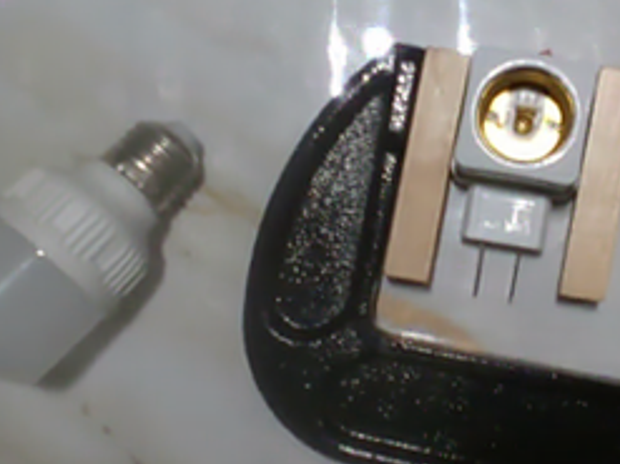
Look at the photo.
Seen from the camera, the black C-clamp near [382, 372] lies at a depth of 0.369 meters.
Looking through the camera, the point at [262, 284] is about 0.372 meters away.
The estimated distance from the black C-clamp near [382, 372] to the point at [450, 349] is 0.024 meters.
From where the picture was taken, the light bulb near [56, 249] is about 0.346 meters away.
